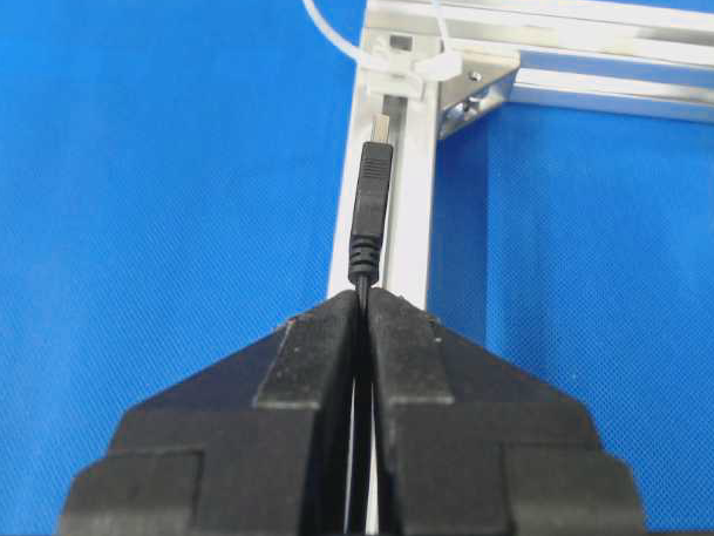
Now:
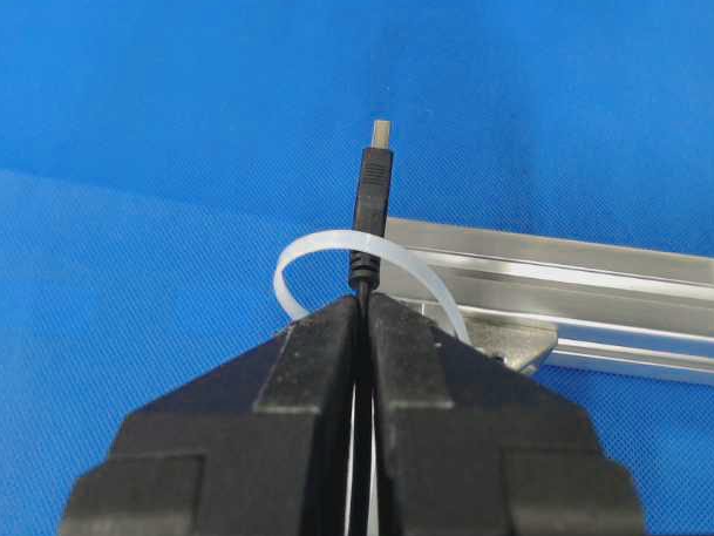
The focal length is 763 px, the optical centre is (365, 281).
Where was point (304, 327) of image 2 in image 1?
on the gripper
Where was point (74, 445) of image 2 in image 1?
[142, 157]
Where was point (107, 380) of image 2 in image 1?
[166, 116]
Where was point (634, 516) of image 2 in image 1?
on the gripper
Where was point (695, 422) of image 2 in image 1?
[631, 140]
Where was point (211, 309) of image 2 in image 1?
[246, 68]
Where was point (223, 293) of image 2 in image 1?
[255, 58]
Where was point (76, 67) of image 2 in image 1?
out of view
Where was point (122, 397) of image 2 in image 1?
[178, 126]
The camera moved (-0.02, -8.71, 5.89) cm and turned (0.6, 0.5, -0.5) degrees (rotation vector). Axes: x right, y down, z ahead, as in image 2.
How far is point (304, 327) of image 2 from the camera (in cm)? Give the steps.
Match in image 1: it moves with the camera, so can't triangulate
Estimated depth ≈ 12.7 cm
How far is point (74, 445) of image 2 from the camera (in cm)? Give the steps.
Match in image 1: (142, 157)
Lens distortion: small
With the camera's turn undone = (142, 157) rotated by (-0.6, -0.5, 0.5) degrees = (136, 163)
Parallax in y = 163 - 445 = -282 px
Pixels from centre = 163 - 281 = -118 px
Depth = (focal length × move down - pixels from centre × move ahead) / parallax = (763 × (-8.71) - (-118) × 5.89) / (-282) = (-6645.73 - (-695.02)) / (-282) = -5950.71 / (-282) = 21.1 cm
